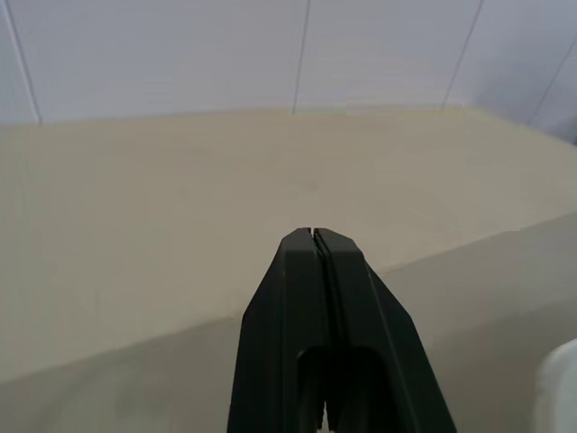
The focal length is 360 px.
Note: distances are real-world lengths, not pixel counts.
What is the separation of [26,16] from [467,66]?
75.5cm

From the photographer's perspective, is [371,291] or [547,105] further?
[547,105]

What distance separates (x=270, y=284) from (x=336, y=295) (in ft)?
0.046

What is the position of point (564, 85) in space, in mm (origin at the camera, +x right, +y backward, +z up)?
(719, -906, 348)

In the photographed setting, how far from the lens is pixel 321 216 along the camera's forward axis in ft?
1.127

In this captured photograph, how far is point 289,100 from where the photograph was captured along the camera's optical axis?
0.571m

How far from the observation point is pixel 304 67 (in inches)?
21.56

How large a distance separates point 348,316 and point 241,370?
2.0cm

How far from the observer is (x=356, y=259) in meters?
0.073

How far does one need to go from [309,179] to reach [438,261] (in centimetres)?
16.2

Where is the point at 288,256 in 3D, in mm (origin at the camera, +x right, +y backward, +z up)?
(0, -75, -8)

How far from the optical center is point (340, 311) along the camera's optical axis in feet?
0.208

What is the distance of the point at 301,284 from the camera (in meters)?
0.068

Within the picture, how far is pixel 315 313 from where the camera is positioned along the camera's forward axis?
0.205 feet

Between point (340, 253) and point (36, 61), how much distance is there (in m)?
0.474

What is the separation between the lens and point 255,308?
0.068 metres

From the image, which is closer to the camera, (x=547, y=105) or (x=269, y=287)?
(x=269, y=287)

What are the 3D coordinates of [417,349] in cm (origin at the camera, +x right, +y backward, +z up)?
(2.2, -6.1, -2.2)

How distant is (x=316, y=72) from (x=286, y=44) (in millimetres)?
74

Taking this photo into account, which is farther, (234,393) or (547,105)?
(547,105)

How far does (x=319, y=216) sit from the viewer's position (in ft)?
1.125
